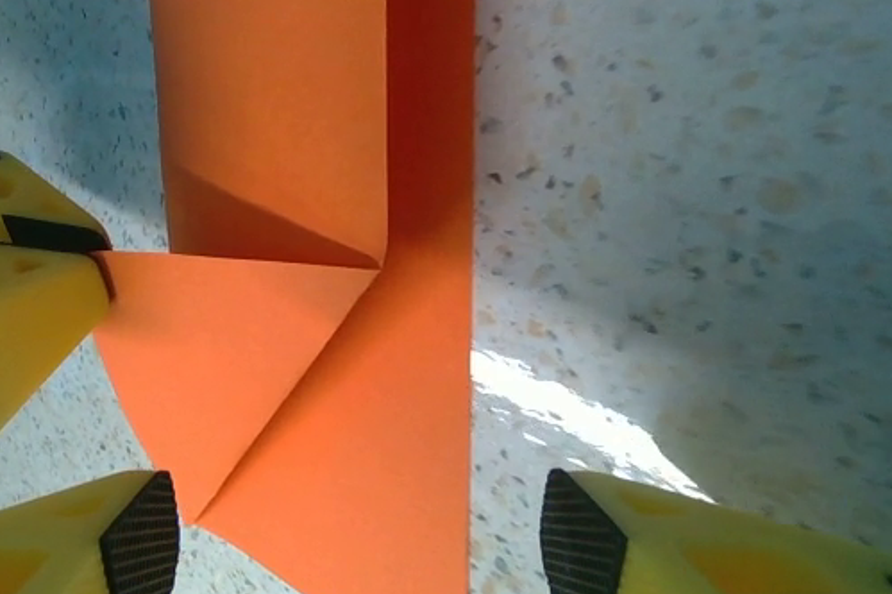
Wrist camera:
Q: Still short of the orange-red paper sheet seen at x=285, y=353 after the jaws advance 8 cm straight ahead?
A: no
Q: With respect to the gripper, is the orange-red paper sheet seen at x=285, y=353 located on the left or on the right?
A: left
